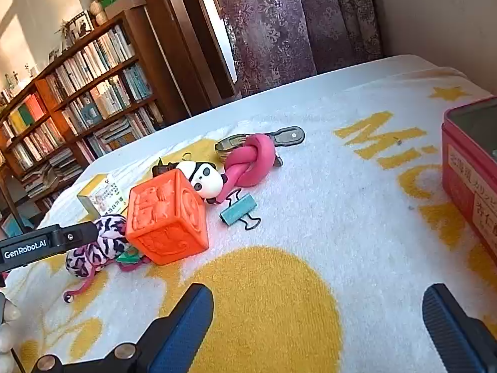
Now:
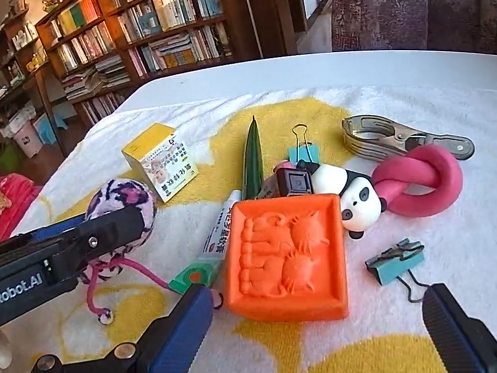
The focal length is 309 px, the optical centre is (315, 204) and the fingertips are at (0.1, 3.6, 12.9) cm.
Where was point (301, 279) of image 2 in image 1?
[161, 213]
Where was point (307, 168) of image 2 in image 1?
[171, 165]
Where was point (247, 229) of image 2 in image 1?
[137, 199]
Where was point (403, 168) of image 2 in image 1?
[237, 155]
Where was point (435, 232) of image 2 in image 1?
[269, 190]
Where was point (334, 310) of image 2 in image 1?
[187, 234]
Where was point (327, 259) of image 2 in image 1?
[173, 200]
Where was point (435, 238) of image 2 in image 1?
[269, 193]
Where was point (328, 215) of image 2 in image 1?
[174, 180]
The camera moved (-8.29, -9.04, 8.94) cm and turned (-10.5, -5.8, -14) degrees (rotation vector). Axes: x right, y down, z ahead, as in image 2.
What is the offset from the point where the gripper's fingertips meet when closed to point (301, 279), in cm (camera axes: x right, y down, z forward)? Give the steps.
Same point in image 1: (161, 213)
Lens distortion: large, but it mostly cancels out here
Corrected for the turn = (161, 213) rotated by (10.5, 5.8, 14) degrees = (204, 124)
Parallax in y = 124 - 279 = -155 px
Pixels from centre = 124 - 204 = -80 px
Depth = (focal length * move down - pixels from centre * move ahead) / parallax = (309 * (-9.04) - (-80) * 8.94) / (-155) = (-2793.36 - (-715.2)) / (-155) = -2078.16 / (-155) = 13.4 cm
Right of the camera = (x - centre x) * depth / focal length = (301 - 315) * 13.4 / 309 = -0.6 cm
Down from the camera = (y - centre y) * depth / focal length = (279 - 204) * 13.4 / 309 = 3.3 cm
Offset = (right, down, depth) - fingertips = (-0.6, 3.3, 13.4) - (0.1, 3.6, 12.9) = (-0.7, -0.3, 0.5) cm
Between the fingers? maybe
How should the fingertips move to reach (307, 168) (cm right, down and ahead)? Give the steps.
Same point in image 1: (171, 165)
Lens distortion: too large to triangulate
Depth ≈ 16.8 cm
Right of the camera = (x - centre x) * depth / focal length = (307 - 315) * 16.8 / 309 = -0.4 cm
Down from the camera = (y - centre y) * depth / focal length = (168 - 204) * 16.8 / 309 = -2.0 cm
Offset = (right, down, depth) - fingertips = (-0.4, -2.0, 16.8) - (0.1, 3.6, 12.9) = (-0.5, -5.6, 3.9) cm
Between the fingers? no
